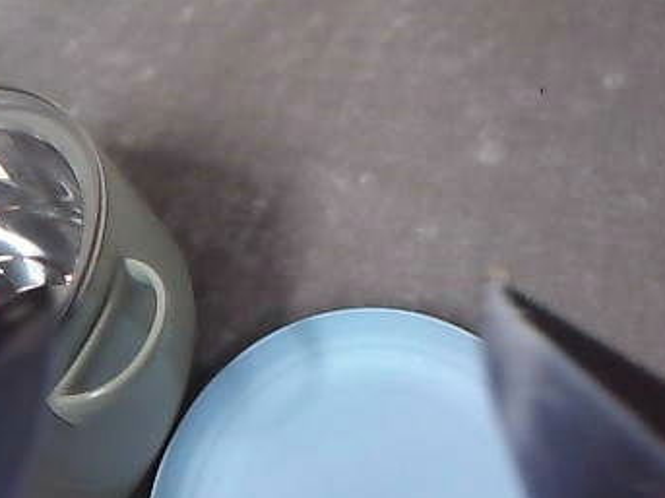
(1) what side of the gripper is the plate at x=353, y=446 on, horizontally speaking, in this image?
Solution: Right
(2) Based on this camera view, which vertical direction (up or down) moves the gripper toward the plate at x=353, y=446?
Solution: Down
